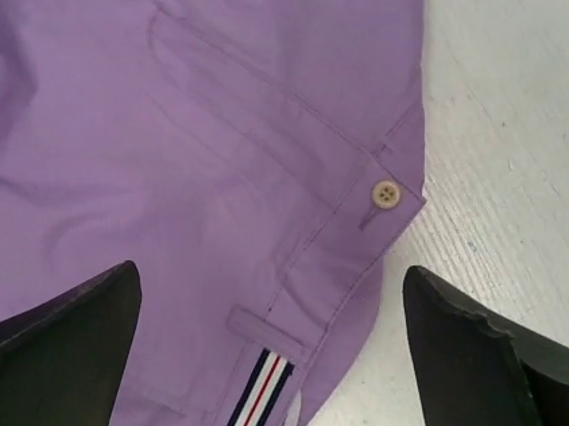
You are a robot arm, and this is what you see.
Prompt: Would the small yellow button located at [387, 190] have to move leftward in the picture to reach its centre?
Response: yes

Prompt: Which edge of the photo, right or left, is the fabric located at [171, 82] farther from?
Response: right

Prompt: If someone wants to set a spoon beside the small yellow button located at [387, 190] on the same side as the gripper, which side, right or left, in the camera's view should they use?
Response: left

